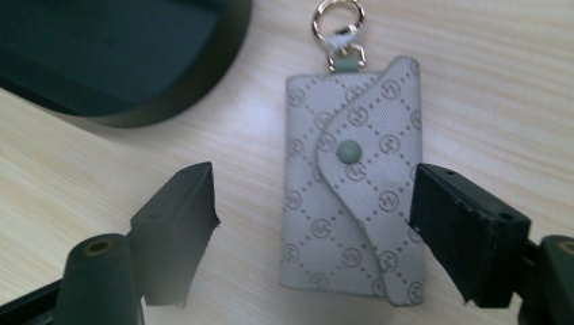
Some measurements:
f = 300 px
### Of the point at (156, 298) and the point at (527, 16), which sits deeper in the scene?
point at (527, 16)

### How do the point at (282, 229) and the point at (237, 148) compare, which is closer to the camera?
point at (282, 229)

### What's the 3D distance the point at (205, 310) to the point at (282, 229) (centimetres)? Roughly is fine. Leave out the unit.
7

